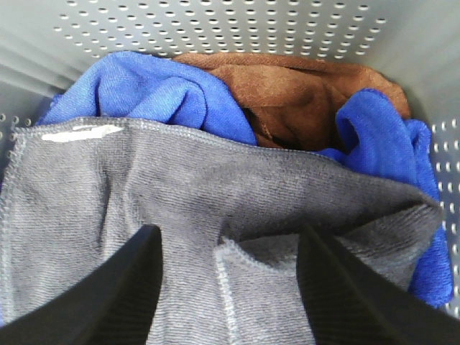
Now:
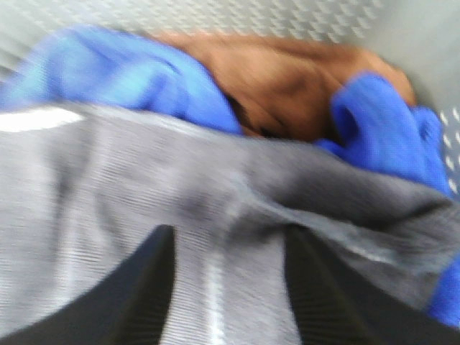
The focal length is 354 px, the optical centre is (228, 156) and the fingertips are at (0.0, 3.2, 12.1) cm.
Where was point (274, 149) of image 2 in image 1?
[285, 156]
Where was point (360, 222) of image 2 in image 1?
[353, 218]
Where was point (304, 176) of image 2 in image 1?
[309, 179]
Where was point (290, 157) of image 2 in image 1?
[298, 163]
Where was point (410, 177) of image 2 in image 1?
[401, 180]
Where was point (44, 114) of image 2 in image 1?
[91, 127]
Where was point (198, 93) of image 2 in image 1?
[220, 108]
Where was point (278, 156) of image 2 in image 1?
[288, 162]
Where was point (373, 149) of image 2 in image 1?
[370, 156]
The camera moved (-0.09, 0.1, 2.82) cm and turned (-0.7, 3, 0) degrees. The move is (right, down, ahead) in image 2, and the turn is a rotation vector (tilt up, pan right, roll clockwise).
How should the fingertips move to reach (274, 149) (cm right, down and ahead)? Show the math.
Same point in image 1: (285, 156)
Lens distortion: small
Corrected for the turn = (285, 156) rotated by (0.7, -3, 0) degrees = (266, 152)
Shift in x = 266 − 274 = -8 px, too small to triangulate
Depth by eye ≈ 15.2 cm
Right of the camera = (x − centre x) × depth / focal length = (274 − 228) × 15.2 / 354 = 2.0 cm
Down from the camera = (y − centre y) × depth / focal length = (149 − 156) × 15.2 / 354 = -0.3 cm
Offset = (right, down, depth) − fingertips = (2.0, -0.3, 15.2) − (0.0, 3.2, 12.1) = (2.0, -3.5, 3.1) cm
If I closed now, would that point be between the fingertips? no
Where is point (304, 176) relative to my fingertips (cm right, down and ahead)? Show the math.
Same point in image 1: (309, 179)
Lens distortion: small
Corrected for the turn = (309, 179) rotated by (0.7, -3, 0) degrees = (290, 174)
Shift in x = 290 − 304 = -14 px
Pixels from centre = 290 − 228 = 62 px
Depth = (focal length × move right − pixels from centre × move ahead) / shift = (354 × (-0.09) − 62 × 2.82) / (-14) = (-31.86 − 174.84) / (-14) = -206.7 / (-14) = 14.8 cm
Right of the camera = (x − centre x) × depth / focal length = (304 − 228) × 14.8 / 354 = 3.2 cm
Down from the camera = (y − centre y) × depth / focal length = (176 − 156) × 14.8 / 354 = 0.8 cm
Offset = (right, down, depth) − fingertips = (3.2, 0.8, 14.8) − (0.0, 3.2, 12.1) = (3.2, -2.4, 2.7) cm
If I closed now, would that point be between the fingertips? no
